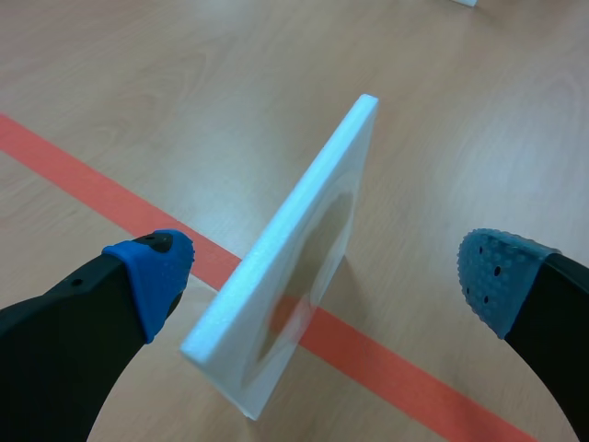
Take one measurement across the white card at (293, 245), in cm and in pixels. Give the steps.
Actual size ≈ 8.4 cm
Opposite edges: (217, 387), (374, 97)
Apparent size = √((374 - 217)² + (387 - 97)²) = 330 px
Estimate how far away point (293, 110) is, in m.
0.23
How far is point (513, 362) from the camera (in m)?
0.16
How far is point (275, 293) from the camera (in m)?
0.09
